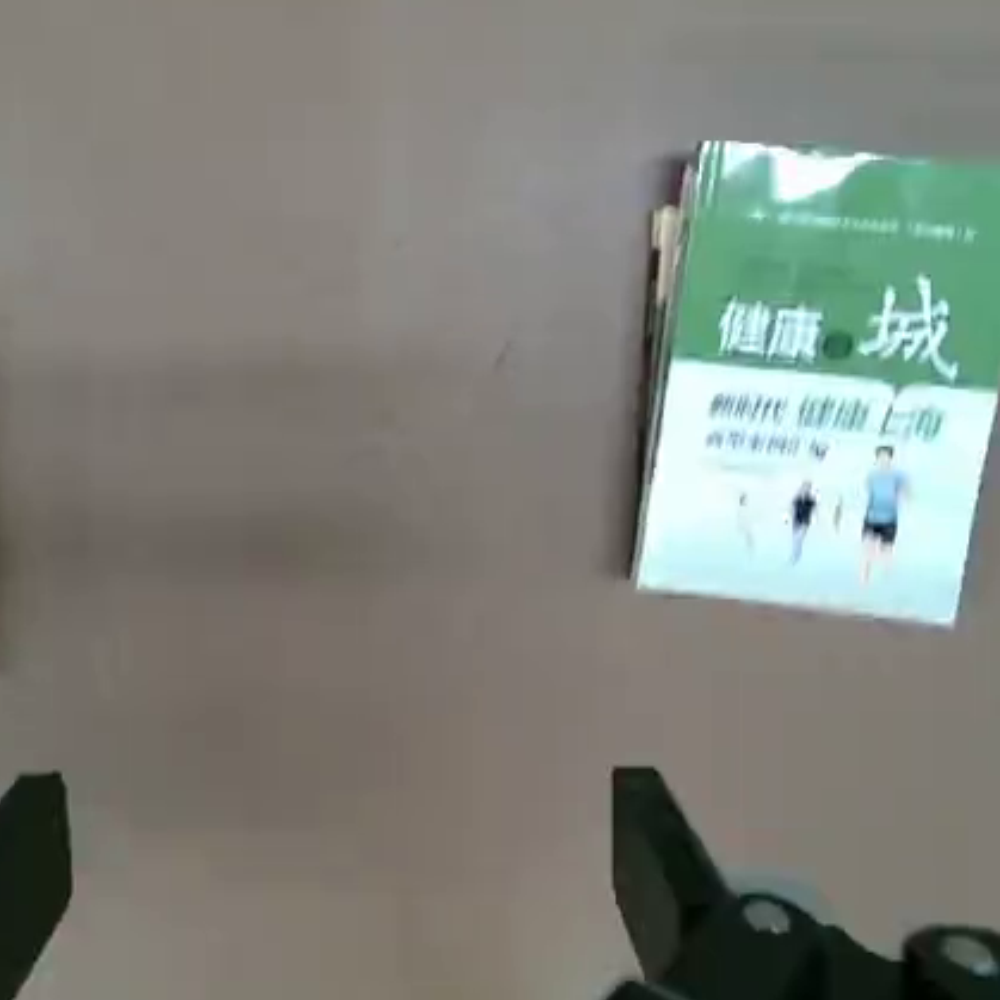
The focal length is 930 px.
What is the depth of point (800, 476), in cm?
49.3
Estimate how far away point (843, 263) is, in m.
0.469
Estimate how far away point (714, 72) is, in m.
0.494
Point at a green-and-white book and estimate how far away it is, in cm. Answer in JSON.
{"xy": [838, 380], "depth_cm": 48.1}
